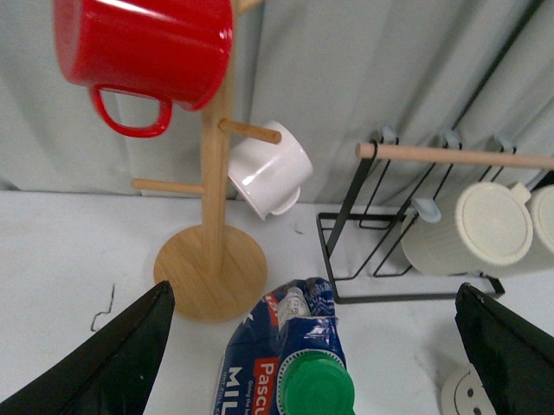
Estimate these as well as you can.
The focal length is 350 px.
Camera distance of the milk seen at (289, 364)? 0.142 metres
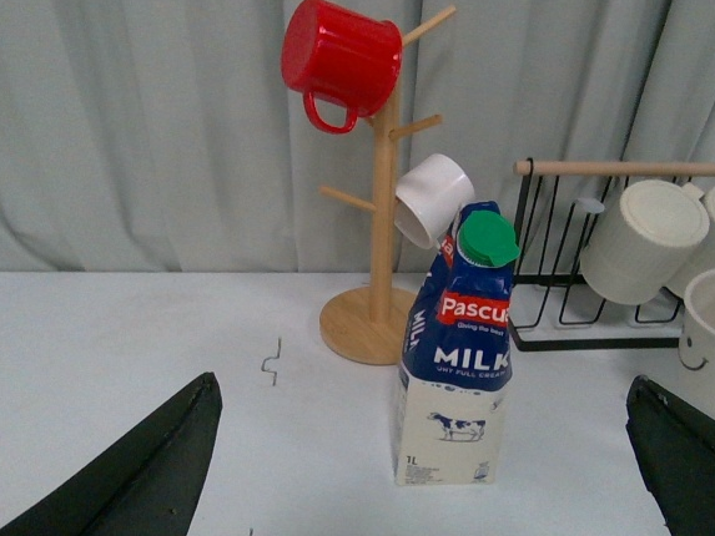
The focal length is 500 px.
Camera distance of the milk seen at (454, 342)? 0.283 metres
